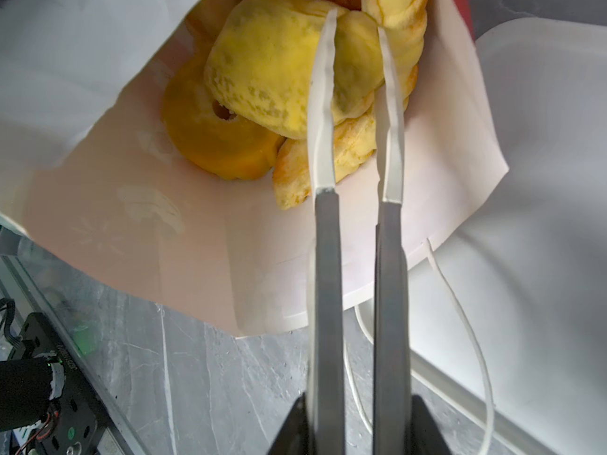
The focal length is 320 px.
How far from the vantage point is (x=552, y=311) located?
0.507 ft

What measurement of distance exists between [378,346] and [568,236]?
0.494 feet

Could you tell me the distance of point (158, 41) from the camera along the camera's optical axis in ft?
0.368

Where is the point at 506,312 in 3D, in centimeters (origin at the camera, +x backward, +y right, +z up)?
(-16.8, 11.9, -4.7)

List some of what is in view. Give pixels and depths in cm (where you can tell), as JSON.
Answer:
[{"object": "ring donut", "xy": [217, 140]}, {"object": "square yellow pastry", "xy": [265, 66], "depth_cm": 16.2}]

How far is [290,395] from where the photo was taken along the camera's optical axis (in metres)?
0.240

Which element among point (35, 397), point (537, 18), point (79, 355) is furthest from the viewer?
point (79, 355)

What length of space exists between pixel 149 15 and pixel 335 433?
12.3cm

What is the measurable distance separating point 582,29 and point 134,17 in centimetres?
23.8

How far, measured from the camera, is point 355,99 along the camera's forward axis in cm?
14.8

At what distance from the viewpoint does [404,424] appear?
0.244 ft

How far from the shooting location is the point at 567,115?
0.551 ft

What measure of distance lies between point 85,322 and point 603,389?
0.478 meters

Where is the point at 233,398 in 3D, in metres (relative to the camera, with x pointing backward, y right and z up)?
(-0.269, -0.054, -0.131)

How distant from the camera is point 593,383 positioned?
0.139 m

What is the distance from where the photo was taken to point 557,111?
0.563 feet

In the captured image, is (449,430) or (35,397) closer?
(449,430)

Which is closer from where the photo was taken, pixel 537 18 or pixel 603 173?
pixel 603 173
